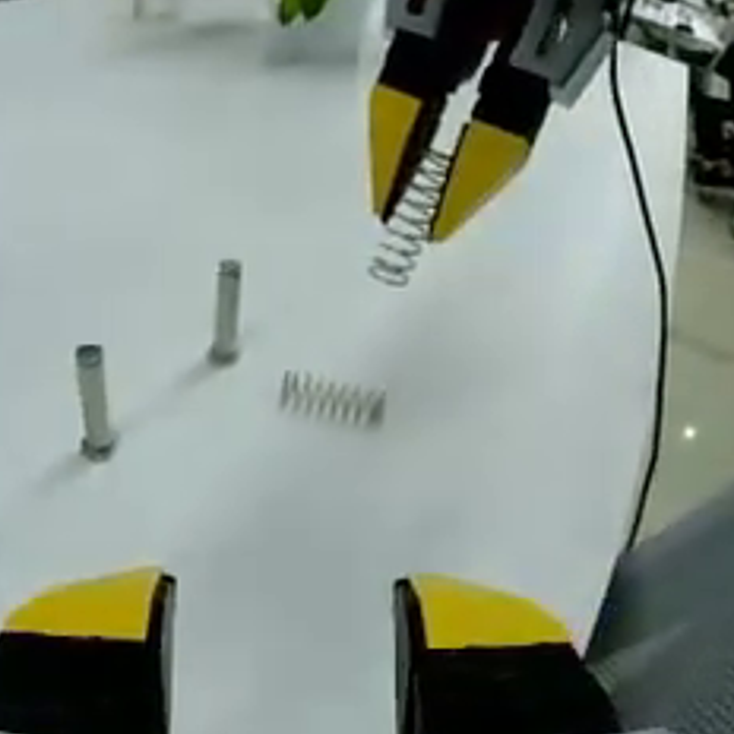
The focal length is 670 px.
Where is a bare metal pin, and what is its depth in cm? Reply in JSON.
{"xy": [99, 441], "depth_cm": 28.1}
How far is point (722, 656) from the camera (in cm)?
18.0
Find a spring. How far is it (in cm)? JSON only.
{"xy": [409, 229], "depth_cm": 24.3}
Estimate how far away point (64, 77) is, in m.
0.736
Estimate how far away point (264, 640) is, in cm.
22.0
